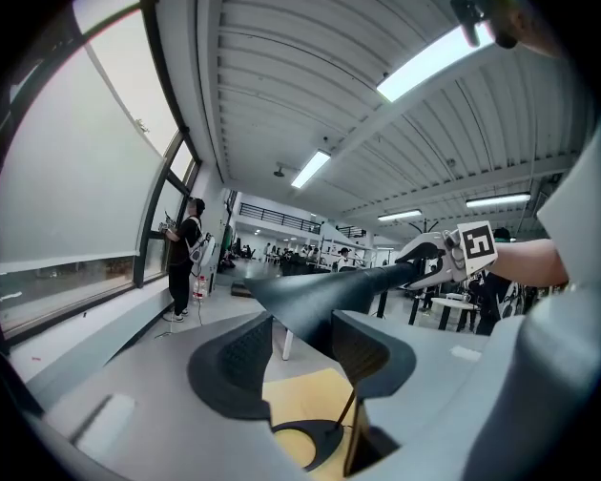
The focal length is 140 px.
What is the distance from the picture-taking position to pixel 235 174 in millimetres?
3270

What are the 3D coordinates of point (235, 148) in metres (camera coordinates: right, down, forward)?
(-1.214, -1.720, 2.282)

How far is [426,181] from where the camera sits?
6.681ft

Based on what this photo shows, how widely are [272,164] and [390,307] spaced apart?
498.3 cm

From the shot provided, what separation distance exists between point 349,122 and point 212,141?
2.086 meters

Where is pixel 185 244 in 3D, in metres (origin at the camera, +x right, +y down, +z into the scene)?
(-1.364, 0.051, 1.445)

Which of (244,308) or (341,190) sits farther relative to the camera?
(341,190)

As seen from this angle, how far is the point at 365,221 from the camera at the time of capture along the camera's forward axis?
4.233 m

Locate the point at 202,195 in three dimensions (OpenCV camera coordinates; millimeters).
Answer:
(-1750, -815, 2230)

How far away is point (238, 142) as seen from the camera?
2.115 m

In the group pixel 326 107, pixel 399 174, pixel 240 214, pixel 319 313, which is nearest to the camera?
pixel 319 313

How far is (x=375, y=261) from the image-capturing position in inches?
160.61

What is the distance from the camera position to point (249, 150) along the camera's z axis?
7.591ft

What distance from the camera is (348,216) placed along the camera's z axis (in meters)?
4.282

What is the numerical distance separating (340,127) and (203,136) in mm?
1927

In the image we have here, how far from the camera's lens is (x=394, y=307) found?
12.167ft

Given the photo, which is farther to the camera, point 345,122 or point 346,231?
point 346,231

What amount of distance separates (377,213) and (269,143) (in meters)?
3.345

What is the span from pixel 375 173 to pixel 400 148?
2.419 ft

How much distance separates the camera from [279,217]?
4.943 metres

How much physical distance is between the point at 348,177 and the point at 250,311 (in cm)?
320.0

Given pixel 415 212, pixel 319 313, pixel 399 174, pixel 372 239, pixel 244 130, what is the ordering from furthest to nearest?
pixel 372 239 → pixel 415 212 → pixel 399 174 → pixel 244 130 → pixel 319 313

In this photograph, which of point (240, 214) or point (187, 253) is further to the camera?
point (240, 214)
